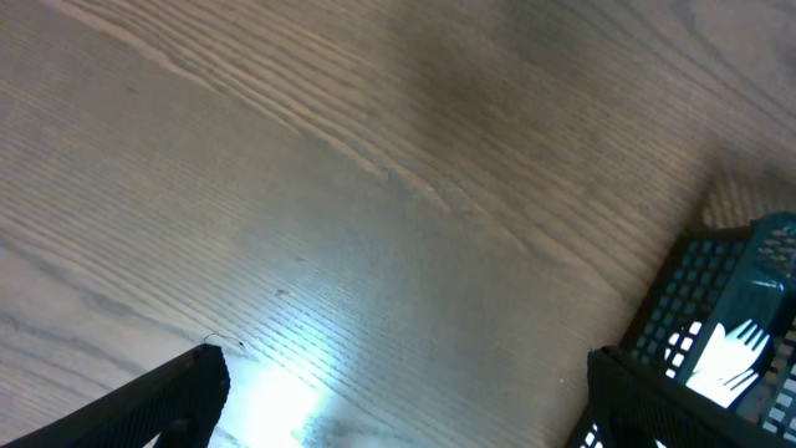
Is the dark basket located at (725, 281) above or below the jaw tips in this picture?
above
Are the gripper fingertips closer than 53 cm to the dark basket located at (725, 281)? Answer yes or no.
yes
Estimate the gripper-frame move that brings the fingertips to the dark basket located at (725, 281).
21.3 cm right, then 7.6 cm down, then 14.8 cm forward
